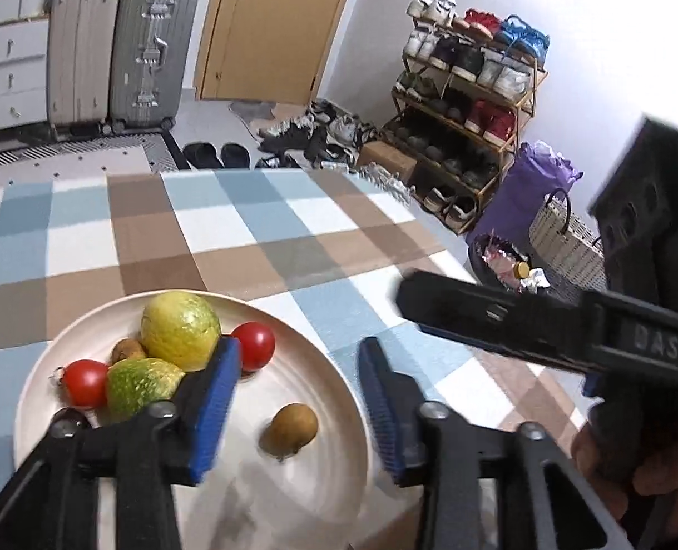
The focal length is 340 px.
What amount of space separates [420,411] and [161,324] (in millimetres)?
146

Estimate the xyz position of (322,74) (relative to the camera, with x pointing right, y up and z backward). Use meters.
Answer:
(-0.085, 1.476, -2.221)

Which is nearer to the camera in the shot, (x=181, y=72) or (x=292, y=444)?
(x=292, y=444)

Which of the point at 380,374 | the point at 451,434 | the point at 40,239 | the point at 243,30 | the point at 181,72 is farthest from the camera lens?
the point at 243,30

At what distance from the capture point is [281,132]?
1584 mm

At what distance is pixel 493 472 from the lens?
0.071 metres

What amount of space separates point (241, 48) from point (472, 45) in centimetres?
139.1

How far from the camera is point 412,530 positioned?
167mm

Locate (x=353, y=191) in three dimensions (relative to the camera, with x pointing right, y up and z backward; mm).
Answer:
(21, 114, -460)

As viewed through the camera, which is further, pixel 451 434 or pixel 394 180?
pixel 394 180

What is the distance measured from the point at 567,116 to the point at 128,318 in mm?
1702

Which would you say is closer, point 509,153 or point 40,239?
point 40,239

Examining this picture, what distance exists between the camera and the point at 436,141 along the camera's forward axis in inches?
60.66

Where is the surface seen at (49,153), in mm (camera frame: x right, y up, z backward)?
(-1173, 492, -960)

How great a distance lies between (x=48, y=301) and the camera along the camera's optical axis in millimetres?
183

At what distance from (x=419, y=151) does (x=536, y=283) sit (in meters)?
0.949

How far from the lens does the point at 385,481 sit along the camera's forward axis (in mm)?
190

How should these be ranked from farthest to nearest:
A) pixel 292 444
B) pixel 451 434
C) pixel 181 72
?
pixel 181 72 > pixel 292 444 > pixel 451 434

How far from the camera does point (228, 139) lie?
4.974ft

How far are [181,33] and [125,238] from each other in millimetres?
1378

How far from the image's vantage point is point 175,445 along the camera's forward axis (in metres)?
0.067

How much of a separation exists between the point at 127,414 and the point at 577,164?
1689mm

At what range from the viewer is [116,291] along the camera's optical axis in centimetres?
21.8
